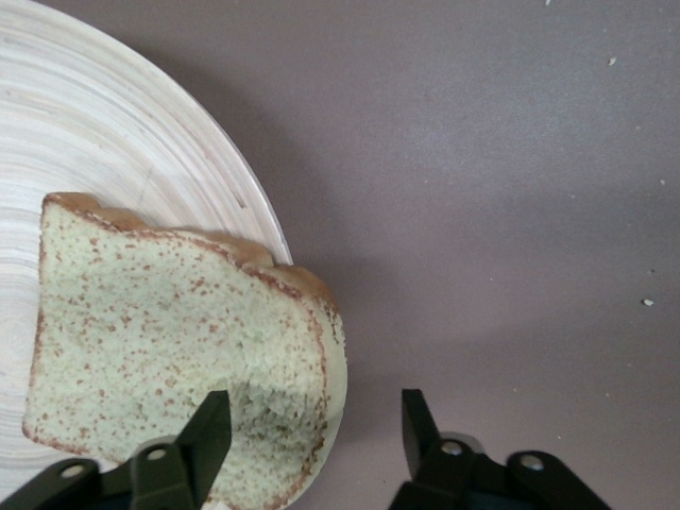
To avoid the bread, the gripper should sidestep right.
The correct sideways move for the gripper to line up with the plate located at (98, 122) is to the left.
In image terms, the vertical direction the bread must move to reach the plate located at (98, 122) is up.
